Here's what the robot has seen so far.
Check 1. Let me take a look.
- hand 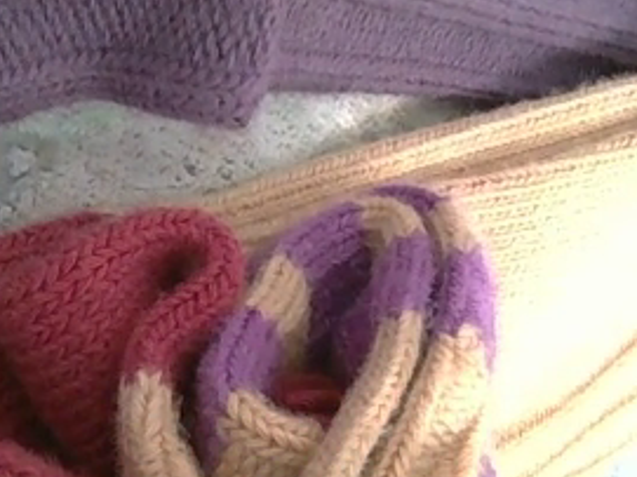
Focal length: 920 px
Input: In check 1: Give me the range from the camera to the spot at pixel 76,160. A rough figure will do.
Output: 0.09 m.
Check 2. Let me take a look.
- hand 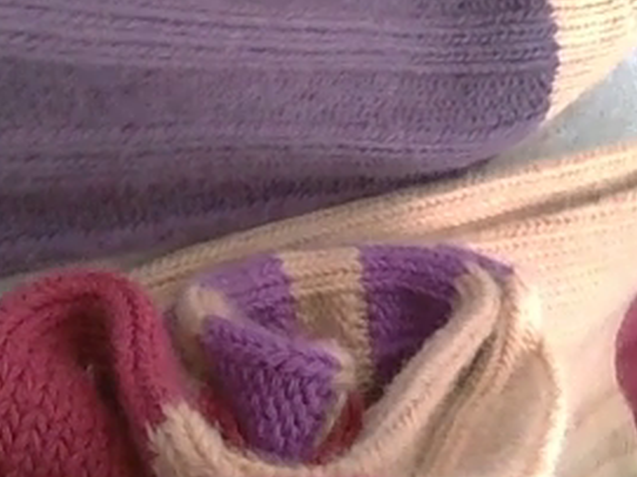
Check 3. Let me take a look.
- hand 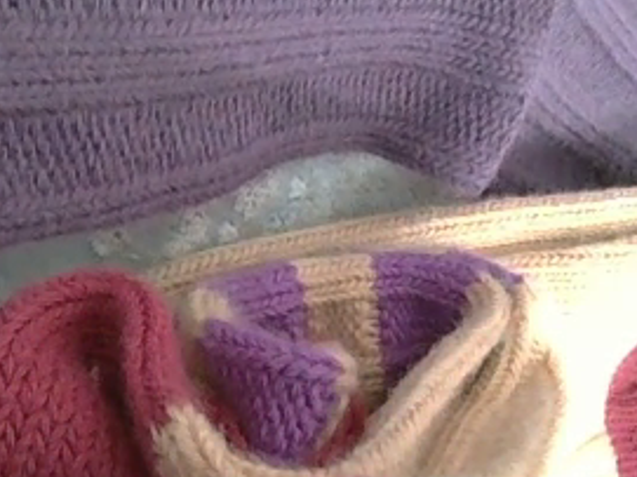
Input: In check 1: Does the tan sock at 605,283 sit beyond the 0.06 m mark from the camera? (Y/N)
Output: Y.
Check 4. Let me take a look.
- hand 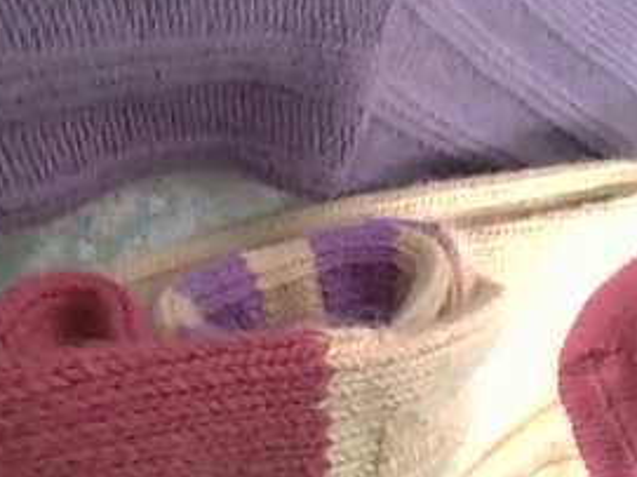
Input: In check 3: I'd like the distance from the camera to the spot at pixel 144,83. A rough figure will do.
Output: 0.08 m.
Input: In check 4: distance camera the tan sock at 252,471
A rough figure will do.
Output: 0.08 m.
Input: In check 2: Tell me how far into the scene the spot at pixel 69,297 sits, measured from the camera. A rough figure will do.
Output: 0.08 m.
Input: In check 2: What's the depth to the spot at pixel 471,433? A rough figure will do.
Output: 0.09 m.
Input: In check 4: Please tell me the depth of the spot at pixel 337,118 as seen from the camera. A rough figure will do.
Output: 0.11 m.
